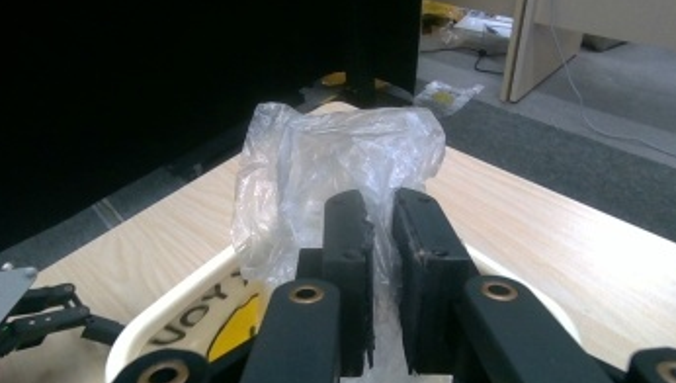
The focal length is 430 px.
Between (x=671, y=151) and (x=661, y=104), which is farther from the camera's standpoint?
(x=661, y=104)

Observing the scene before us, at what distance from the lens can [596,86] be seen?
1.743m

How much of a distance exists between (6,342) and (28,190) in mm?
1006

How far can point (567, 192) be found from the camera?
131.2cm

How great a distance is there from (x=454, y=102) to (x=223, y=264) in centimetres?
167.9

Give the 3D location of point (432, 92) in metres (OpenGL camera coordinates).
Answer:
(0.407, 0.423, -1.824)

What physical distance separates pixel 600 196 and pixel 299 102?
1.105m

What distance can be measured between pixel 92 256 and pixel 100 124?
0.836 meters

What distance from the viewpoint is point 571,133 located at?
1.527 m

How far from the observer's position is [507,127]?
1.590 m

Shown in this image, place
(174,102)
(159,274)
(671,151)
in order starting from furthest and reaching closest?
1. (671,151)
2. (174,102)
3. (159,274)

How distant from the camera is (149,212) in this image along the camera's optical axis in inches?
18.81

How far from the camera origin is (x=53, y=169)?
1.113 m

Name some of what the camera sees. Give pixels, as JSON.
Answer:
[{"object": "clear bag", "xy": [344, 169]}]

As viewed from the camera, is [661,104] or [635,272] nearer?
[635,272]

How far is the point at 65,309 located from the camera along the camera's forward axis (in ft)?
1.073

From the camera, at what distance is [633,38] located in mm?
1318

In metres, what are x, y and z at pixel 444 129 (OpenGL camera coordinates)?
(0.404, 0.234, -1.614)
